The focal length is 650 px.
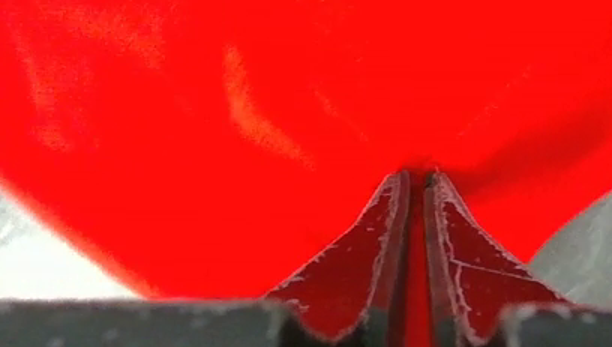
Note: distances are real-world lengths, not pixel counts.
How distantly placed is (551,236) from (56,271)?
13.0 centimetres

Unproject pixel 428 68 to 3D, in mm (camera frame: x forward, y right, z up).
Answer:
(141, 27, 23)

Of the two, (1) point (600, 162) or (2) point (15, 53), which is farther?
(2) point (15, 53)

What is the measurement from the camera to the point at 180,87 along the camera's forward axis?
15.9 cm

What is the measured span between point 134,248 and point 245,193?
0.108 feet

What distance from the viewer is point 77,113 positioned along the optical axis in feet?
0.55

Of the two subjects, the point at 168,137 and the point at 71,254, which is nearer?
the point at 168,137

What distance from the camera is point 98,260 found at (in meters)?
0.18

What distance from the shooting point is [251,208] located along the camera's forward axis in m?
0.16

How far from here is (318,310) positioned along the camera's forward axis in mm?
77

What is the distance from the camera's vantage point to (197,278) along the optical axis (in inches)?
6.78

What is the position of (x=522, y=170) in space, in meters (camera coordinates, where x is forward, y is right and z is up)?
(0.142, 0.049, 0.000)

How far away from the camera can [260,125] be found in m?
0.16

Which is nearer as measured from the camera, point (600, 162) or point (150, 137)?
point (600, 162)

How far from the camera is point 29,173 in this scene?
0.18 m

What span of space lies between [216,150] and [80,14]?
0.147 feet

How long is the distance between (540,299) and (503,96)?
0.228 feet

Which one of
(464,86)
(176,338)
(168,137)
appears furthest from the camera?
(168,137)

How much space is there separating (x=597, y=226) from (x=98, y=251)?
12.5 cm

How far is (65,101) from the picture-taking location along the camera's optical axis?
0.17 metres

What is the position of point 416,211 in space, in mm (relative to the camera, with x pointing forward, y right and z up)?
(141, 24, -8)

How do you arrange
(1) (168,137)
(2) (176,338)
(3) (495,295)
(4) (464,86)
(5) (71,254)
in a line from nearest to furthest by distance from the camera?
(2) (176,338) < (3) (495,295) < (4) (464,86) < (1) (168,137) < (5) (71,254)

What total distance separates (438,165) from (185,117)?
0.201ft
